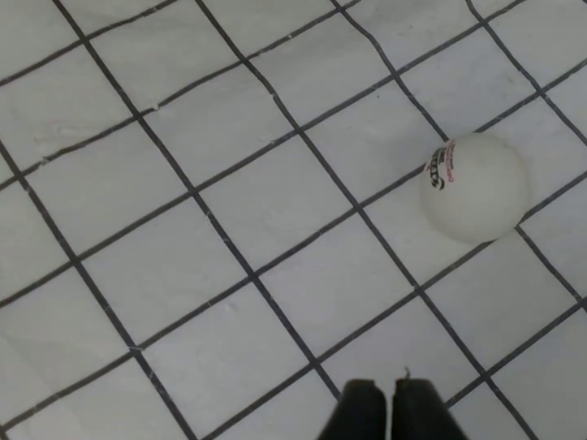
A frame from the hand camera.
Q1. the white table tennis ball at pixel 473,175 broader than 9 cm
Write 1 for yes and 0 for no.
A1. 0

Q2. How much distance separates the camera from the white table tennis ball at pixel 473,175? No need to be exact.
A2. That's 25 cm.

